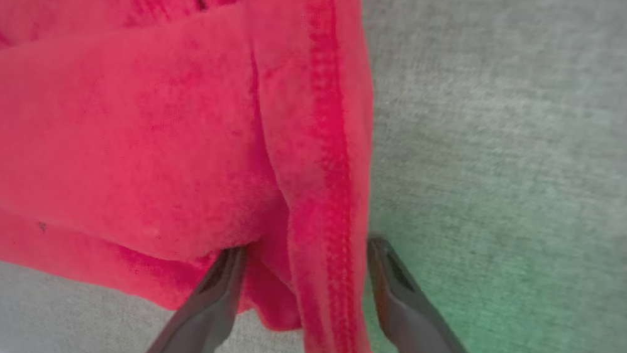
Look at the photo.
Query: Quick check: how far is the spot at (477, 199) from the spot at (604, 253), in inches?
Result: 1.3 inches.
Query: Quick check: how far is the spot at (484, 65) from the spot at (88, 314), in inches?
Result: 7.2 inches.
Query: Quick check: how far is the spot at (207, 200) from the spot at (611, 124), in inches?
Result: 4.0 inches.
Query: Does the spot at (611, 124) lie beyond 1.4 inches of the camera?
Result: Yes.
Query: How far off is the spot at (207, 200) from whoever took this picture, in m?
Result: 0.086 metres.
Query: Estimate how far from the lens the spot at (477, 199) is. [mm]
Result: 83 millimetres.
